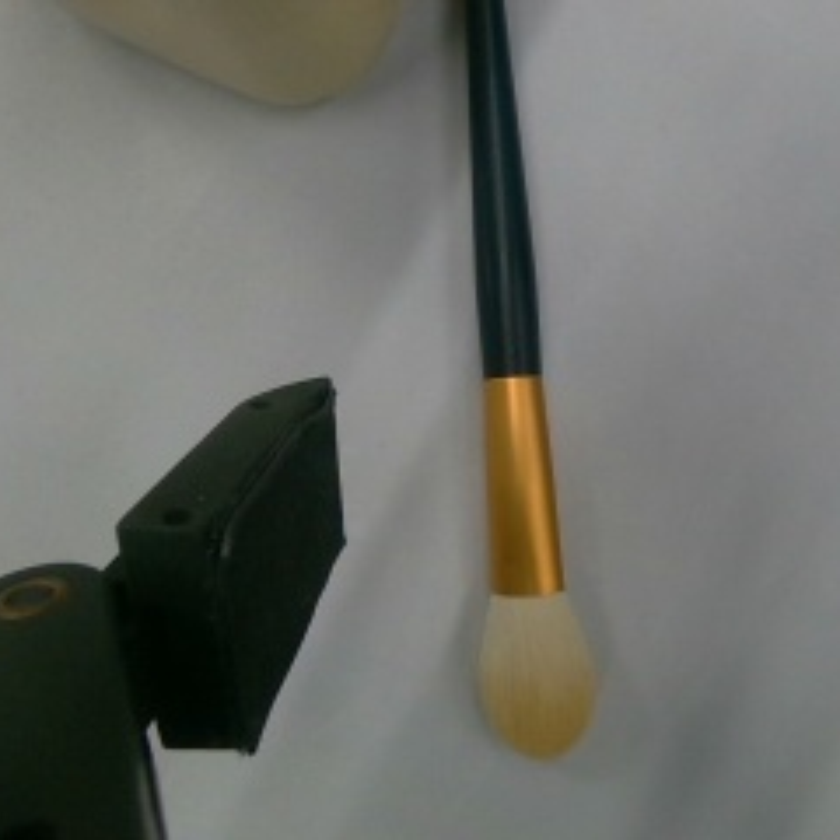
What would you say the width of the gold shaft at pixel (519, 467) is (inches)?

approximately 0.5 inches

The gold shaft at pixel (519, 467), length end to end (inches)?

approximately 1.8 inches

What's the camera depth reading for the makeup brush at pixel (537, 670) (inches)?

approximately 6.1 inches

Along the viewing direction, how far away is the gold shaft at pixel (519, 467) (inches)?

approximately 6.3 inches

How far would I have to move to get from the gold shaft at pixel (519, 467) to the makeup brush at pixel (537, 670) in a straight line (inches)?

approximately 1.6 inches

